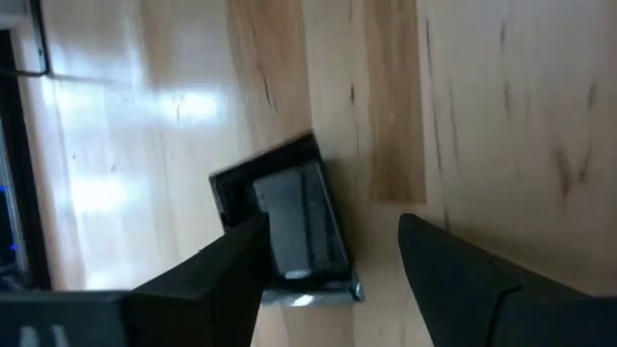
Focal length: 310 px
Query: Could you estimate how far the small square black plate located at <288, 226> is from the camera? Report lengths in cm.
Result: 13.7
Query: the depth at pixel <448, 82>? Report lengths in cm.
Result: 10.2
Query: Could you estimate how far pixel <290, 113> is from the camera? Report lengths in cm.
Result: 13.8
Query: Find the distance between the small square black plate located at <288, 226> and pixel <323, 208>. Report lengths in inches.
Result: 0.8
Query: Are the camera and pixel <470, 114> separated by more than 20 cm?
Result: No
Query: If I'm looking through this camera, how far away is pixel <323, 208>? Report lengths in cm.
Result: 12.7
